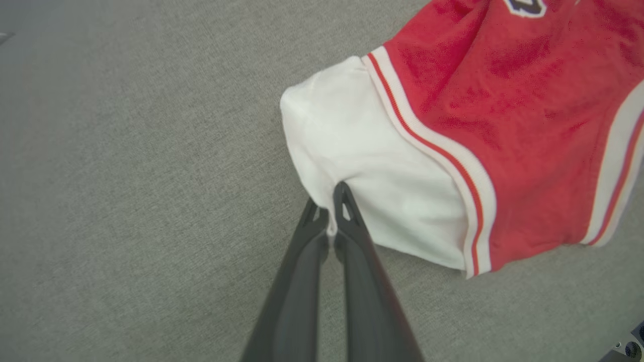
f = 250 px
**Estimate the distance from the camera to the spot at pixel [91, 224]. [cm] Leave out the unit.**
15.7

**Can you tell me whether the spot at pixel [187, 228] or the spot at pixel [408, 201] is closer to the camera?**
spot at pixel [408, 201]

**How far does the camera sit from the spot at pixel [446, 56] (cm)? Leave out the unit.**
14.8

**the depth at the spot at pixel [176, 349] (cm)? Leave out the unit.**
14.2

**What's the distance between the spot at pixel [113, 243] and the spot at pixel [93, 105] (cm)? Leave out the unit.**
10.2

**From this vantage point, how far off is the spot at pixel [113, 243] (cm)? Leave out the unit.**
15.4

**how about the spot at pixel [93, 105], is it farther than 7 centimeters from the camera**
yes

